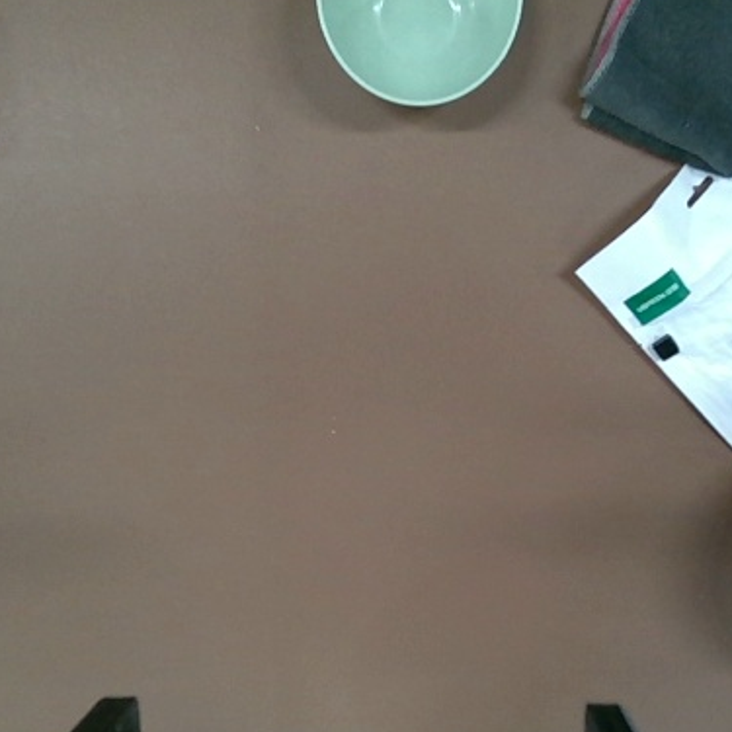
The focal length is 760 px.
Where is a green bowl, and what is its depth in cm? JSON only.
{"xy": [422, 32], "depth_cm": 47.8}
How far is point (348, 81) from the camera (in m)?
0.493
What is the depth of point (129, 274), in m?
0.522
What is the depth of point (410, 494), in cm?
57.4
